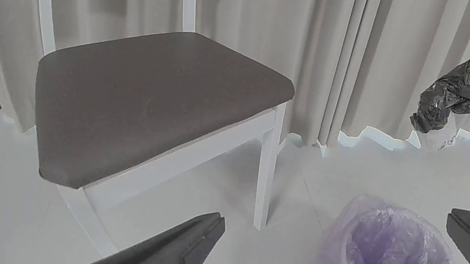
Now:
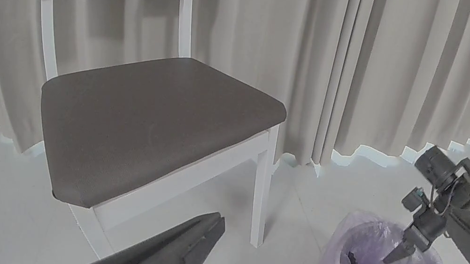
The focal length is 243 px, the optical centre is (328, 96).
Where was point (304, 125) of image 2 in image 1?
[311, 105]
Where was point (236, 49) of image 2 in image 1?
[242, 25]
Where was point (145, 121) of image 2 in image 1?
[143, 95]
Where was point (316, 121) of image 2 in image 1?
[324, 101]
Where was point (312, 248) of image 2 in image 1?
[316, 231]
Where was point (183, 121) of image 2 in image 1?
[184, 96]
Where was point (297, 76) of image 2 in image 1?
[305, 54]
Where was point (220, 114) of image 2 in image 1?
[223, 89]
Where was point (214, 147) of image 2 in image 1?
[216, 124]
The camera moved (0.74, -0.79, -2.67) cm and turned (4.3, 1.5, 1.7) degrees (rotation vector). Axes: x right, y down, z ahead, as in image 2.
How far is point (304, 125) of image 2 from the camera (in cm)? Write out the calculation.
Match in image 1: (311, 105)
Lens distortion: small
Corrected for the turn = (311, 105) rotated by (-4.3, -1.5, -1.7) degrees = (305, 124)
Shift in x = 305 - 304 = 1 px, too small to triangulate
Estimated depth ≈ 91.0 cm
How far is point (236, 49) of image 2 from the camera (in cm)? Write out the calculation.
Match in image 1: (242, 25)
Lens distortion: too large to triangulate
Estimated depth ≈ 70.9 cm
